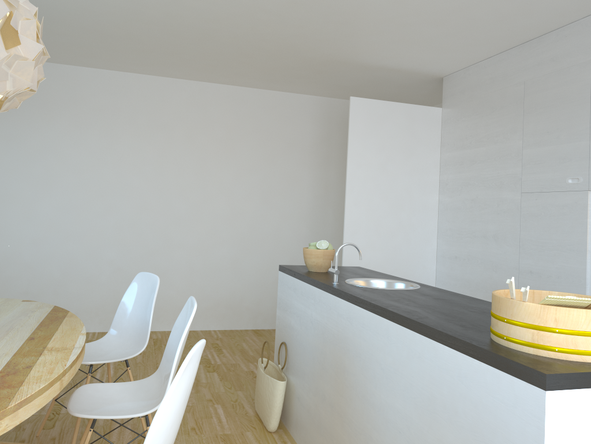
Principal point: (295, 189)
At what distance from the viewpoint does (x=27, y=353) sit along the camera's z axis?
192 centimetres

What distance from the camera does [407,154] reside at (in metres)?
4.81

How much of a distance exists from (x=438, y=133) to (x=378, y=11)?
70.2 inches

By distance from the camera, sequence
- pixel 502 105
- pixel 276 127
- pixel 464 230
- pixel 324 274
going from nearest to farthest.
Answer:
pixel 324 274 → pixel 502 105 → pixel 464 230 → pixel 276 127

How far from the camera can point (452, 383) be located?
156 centimetres

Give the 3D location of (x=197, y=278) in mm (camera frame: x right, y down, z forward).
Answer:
(-1060, 965, 5536)

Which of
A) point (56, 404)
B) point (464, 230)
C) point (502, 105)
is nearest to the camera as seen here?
point (56, 404)

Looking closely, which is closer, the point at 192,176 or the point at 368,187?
the point at 368,187

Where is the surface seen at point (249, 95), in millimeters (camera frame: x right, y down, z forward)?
(-525, -1061, 5771)

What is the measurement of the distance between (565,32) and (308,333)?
270cm

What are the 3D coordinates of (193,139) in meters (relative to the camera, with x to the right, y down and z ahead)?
(-1.12, -0.55, 5.57)

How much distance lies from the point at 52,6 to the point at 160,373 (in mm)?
2768

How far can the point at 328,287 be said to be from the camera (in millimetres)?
2596

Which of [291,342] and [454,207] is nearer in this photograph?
[291,342]

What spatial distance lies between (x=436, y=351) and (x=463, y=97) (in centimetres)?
344

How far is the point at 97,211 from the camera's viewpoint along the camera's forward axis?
5.26m

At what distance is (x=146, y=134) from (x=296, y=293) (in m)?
3.07

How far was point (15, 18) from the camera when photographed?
187 cm

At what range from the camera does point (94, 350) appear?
2.97 m

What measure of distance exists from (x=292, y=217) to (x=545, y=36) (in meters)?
3.19

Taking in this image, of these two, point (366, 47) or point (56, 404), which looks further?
point (366, 47)

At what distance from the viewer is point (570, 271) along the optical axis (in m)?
3.37

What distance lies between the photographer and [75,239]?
519 centimetres
